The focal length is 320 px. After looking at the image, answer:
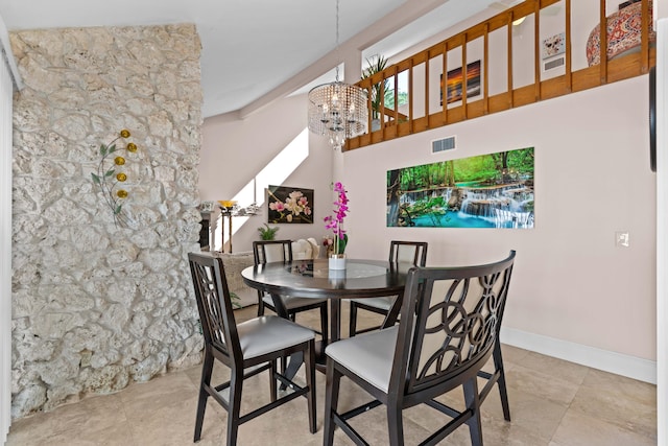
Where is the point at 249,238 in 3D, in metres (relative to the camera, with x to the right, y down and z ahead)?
(-1.69, 0.32, 6.48)

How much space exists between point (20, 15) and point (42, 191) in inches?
38.1

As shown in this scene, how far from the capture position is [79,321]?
2.06 m

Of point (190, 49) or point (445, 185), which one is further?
point (445, 185)

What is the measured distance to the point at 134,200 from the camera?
7.47ft

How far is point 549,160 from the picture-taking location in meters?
2.73

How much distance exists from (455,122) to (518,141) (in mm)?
657

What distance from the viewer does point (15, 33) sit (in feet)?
6.19

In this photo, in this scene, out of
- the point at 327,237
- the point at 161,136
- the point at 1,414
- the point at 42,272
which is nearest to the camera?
the point at 1,414

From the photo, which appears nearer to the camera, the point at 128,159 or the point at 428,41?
the point at 128,159

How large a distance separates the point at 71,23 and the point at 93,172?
936 millimetres

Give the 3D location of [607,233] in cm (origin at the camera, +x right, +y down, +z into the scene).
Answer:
(208, 8, 244)

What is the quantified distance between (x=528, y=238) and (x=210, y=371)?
2.73 metres

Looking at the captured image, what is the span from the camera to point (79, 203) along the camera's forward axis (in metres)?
2.07

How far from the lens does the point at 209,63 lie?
350 centimetres

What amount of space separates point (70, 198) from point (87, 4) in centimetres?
117

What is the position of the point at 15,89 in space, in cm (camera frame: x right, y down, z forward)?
(-188, -79, 190)

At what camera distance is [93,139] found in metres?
2.12

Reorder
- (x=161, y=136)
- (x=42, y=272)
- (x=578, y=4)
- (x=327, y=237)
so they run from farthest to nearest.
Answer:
(x=327, y=237) → (x=578, y=4) → (x=161, y=136) → (x=42, y=272)

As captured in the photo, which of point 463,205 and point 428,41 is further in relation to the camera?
point 428,41

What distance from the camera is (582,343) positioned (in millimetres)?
2541

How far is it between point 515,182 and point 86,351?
11.7 ft

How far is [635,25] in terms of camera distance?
93.3 inches
